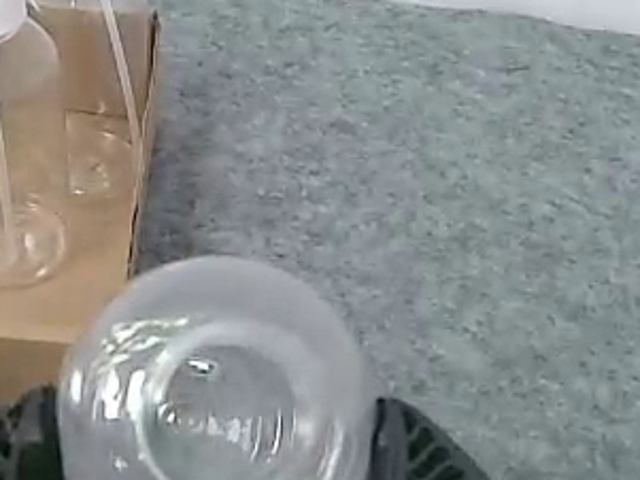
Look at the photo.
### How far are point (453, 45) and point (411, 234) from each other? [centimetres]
12.1 centimetres.

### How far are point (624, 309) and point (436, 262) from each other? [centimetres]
6.7 centimetres.

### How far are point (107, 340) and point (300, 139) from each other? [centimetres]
27.6 centimetres.

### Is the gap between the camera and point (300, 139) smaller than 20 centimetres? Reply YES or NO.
NO.

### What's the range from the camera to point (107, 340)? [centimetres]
12.8 centimetres.

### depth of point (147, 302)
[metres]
0.131 metres.

